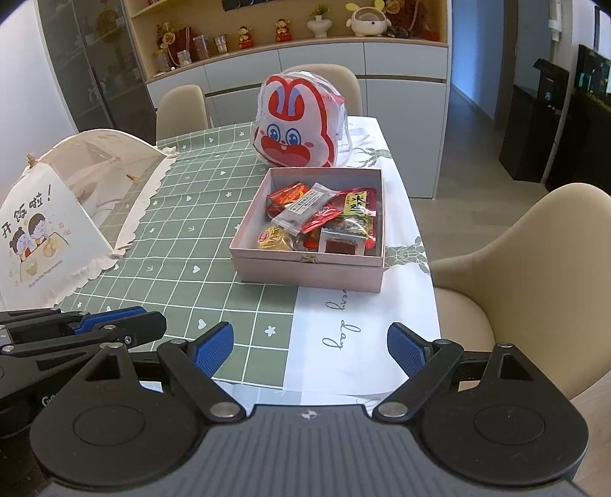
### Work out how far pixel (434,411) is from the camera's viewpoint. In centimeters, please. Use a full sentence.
In this image, the depth of pixel (434,411) is roughly 5.1 centimeters.

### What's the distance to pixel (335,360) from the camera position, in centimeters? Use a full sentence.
The scene depth at pixel (335,360) is 31.8 centimeters.

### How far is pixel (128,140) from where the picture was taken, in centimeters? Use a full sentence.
From the lens, pixel (128,140) is about 64.8 centimeters away.

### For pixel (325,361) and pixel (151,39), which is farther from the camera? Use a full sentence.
Of pixel (325,361) and pixel (151,39), the more distant from the viewpoint is pixel (151,39).

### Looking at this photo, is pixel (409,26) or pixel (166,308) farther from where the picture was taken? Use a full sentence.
Comparing pixel (409,26) with pixel (166,308), the object at greater depth is pixel (409,26).

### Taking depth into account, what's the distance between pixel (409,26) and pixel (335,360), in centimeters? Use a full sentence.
The 3D distance between pixel (409,26) and pixel (335,360) comes to 164.3 centimeters.

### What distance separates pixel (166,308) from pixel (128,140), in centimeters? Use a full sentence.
The segment joining pixel (166,308) and pixel (128,140) has a length of 57.4 centimeters.

